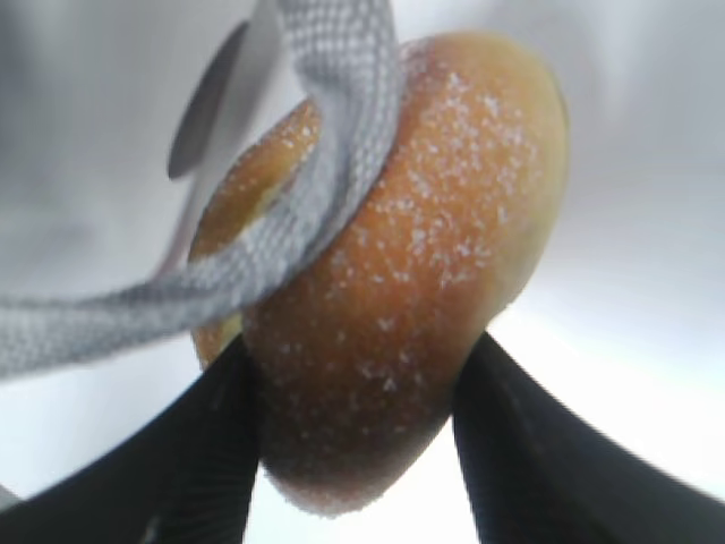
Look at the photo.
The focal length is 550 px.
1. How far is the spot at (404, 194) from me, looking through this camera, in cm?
The spot at (404, 194) sits 9.0 centimeters from the camera.
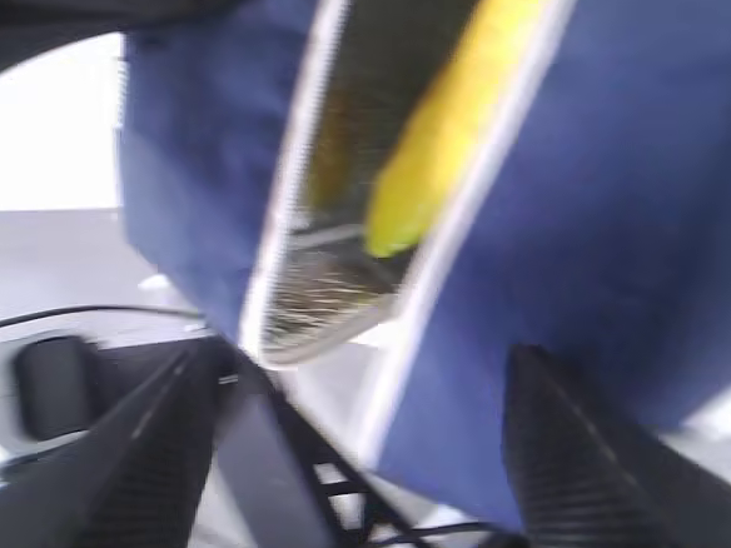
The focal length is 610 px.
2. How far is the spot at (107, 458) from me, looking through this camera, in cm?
The spot at (107, 458) sits 8.1 centimeters from the camera.
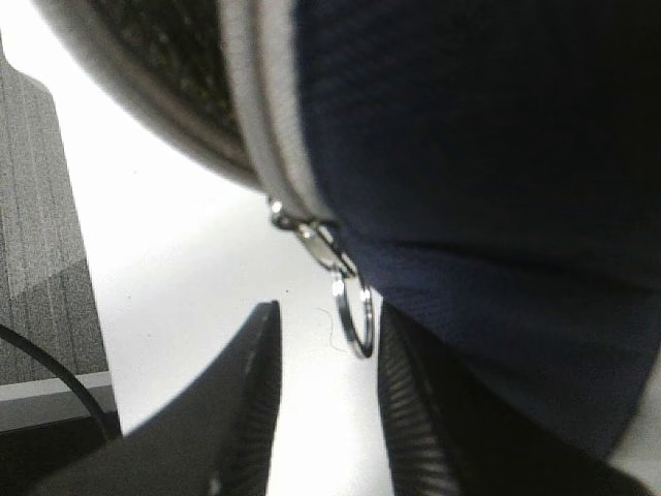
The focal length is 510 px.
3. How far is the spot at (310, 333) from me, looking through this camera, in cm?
The spot at (310, 333) sits 18.1 centimeters from the camera.
